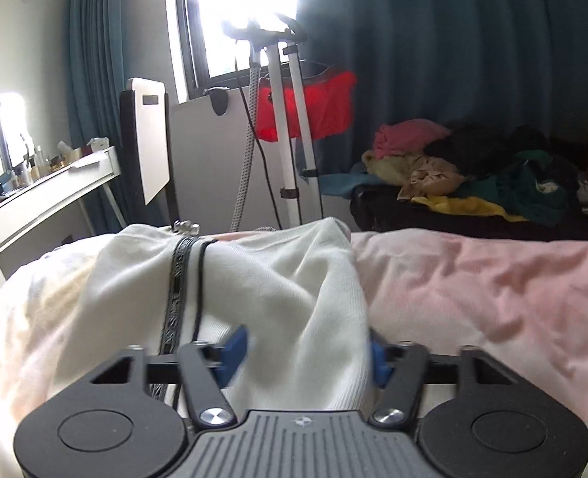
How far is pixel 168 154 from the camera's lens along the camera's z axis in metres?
0.947

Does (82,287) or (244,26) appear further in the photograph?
(244,26)

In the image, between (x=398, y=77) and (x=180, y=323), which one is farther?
(x=398, y=77)

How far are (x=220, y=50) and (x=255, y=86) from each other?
2.594 feet

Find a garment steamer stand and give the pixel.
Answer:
(285,133)

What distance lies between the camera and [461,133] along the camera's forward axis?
841mm

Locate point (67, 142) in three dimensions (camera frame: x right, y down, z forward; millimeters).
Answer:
(-1324, -592, 1288)

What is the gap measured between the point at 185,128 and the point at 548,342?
153.2cm

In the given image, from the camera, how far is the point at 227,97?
1.237m

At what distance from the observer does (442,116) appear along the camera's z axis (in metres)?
1.021

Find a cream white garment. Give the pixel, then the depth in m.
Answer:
(269, 284), 0.197 m

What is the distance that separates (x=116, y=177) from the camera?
1.354m

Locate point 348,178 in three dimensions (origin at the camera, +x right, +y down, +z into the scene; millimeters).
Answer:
(186, -210, 999)

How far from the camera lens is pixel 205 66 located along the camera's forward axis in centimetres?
128.9

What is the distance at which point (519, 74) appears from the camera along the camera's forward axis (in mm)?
815

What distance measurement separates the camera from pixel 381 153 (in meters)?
0.966

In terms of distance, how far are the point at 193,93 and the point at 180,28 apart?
0.394 meters

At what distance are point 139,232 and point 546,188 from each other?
0.937m

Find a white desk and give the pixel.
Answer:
(43, 193)

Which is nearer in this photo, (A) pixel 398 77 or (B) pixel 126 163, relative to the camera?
(B) pixel 126 163
